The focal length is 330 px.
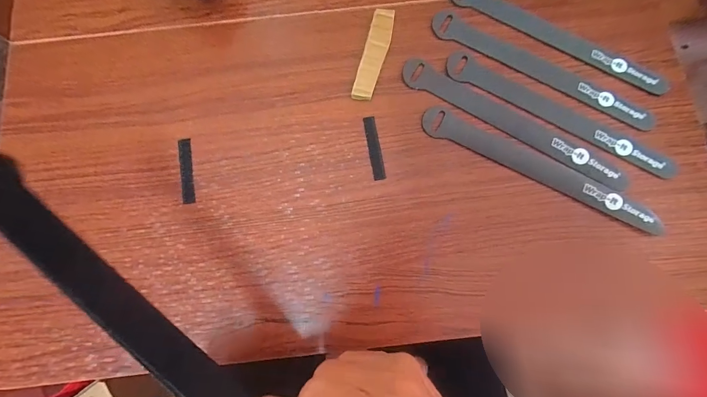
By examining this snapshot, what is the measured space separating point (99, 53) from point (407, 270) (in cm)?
32.2

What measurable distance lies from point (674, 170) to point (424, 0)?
251 mm

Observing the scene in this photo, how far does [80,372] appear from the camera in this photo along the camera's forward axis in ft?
0.804

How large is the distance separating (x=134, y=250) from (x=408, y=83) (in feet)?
0.855

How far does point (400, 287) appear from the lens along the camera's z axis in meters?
0.253

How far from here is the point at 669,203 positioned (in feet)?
0.867

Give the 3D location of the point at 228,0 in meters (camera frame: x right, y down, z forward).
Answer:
(-0.113, -0.179, 0.302)

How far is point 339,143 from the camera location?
27.9cm

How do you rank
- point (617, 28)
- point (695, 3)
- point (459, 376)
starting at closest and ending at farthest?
1. point (617, 28)
2. point (459, 376)
3. point (695, 3)

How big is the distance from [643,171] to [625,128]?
0.038 meters

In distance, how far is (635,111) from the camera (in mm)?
277

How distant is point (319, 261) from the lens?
261mm

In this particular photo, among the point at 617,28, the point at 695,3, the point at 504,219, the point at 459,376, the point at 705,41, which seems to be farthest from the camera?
the point at 705,41

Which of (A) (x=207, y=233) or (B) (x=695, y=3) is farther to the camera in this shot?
(B) (x=695, y=3)

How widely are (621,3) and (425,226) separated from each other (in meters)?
0.274

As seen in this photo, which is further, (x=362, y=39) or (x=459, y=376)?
(x=459, y=376)

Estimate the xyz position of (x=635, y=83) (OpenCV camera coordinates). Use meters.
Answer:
(0.238, -0.097, 0.282)

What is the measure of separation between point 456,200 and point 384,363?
0.144 m

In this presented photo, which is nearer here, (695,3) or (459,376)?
(459,376)

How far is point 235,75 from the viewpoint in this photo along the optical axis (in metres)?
0.289

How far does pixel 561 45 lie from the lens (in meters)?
0.292

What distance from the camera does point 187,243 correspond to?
0.264 m

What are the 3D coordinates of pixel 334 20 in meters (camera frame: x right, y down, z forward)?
(-0.017, -0.157, 0.293)
